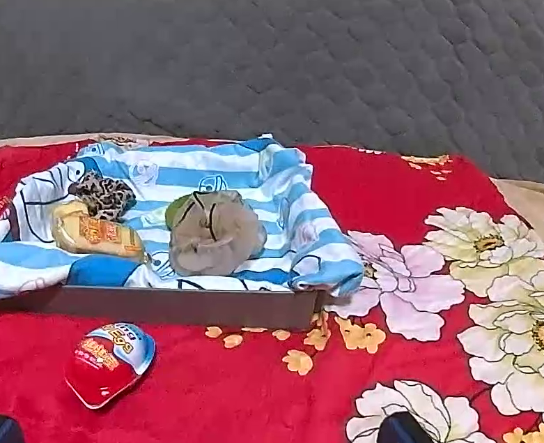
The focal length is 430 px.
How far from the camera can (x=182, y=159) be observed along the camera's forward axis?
0.513 m

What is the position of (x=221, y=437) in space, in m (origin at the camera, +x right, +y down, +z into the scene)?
(-0.029, 0.133, 0.239)

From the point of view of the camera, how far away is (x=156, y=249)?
0.413 meters

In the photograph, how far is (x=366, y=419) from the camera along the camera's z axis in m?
0.253

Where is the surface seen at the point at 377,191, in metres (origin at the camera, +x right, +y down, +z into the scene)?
(0.135, -0.040, 0.535)

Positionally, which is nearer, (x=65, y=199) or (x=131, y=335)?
(x=131, y=335)

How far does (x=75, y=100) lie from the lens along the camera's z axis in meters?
0.719

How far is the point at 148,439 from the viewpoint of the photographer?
9.17 inches

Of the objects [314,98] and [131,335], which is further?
[314,98]

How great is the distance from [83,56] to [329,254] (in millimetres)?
620

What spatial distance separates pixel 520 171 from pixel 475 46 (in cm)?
25.1

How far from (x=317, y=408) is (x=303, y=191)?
8.65 inches

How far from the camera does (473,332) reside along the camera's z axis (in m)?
0.325

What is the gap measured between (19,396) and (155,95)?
23.13 inches

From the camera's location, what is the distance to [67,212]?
1.322ft

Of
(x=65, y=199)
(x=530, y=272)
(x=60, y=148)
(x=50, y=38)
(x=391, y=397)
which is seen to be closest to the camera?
(x=391, y=397)

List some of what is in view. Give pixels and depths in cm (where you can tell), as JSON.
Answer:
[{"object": "dark tray", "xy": [180, 305], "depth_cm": 32.3}, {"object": "grey quilted headboard", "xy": [313, 30], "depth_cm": 67.9}, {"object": "grey-brown fuzzy scrunchie", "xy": [215, 234], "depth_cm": 37.9}, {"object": "blue-striped cloth", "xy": [278, 197]}, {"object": "leopard-print scrunchie", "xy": [105, 192], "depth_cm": 45.8}, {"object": "red egg-shaped candy pack", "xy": [109, 359], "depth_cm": 25.3}]

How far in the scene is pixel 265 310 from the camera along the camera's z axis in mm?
327
